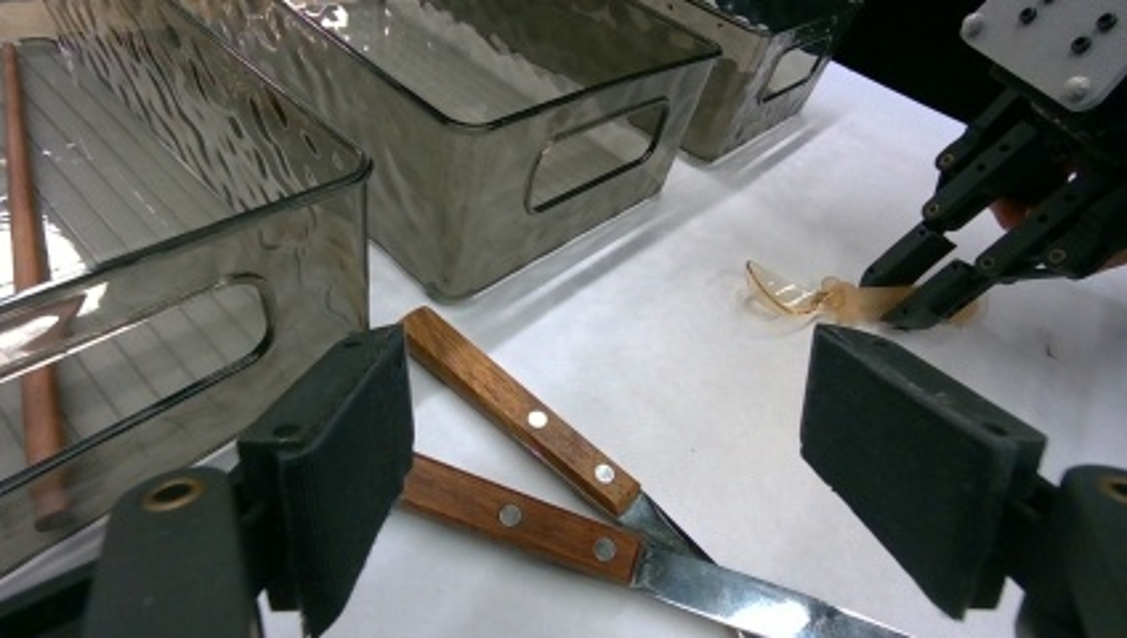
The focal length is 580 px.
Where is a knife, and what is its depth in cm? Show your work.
Position in the image: (458, 498)
Endpoints: (641, 589), (656, 547)
Apparent size = sqrt((656 - 641)^2 + (589 - 547)^2) = 45 px
True size ≈ 1.2 cm
Distance = focal length * true size / apparent size = 580 * 1.2 / 45 = 15.5 cm
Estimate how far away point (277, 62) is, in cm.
21.9
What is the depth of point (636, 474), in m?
0.189
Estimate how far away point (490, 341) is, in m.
0.214
